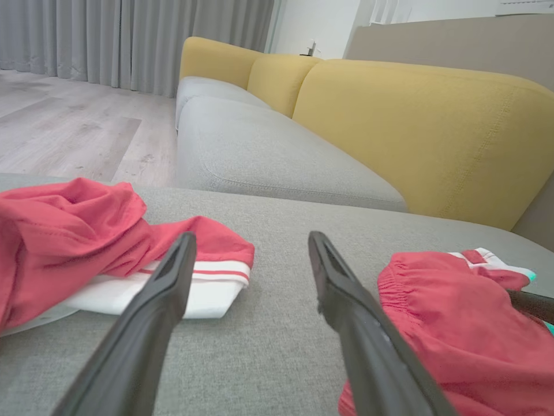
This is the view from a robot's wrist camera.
> Say which is more distant from the camera: point (336,382) or point (126,90).
A) point (126,90)
B) point (336,382)
A)
> At what distance from the camera does point (454,76) appear?
A) 798 mm
B) 6006 mm
C) 3064 mm
D) 1563 mm
A)
> Point (241,28) and point (375,140): which of them is farther from the lens?
A) point (375,140)
B) point (241,28)
B)
> What's the distance to point (257,374) from the camera position?
A) 335 mm
B) 85 mm
C) 168 mm
C)
> depth of point (487,311)
A) 214 mm
B) 457 mm
A)
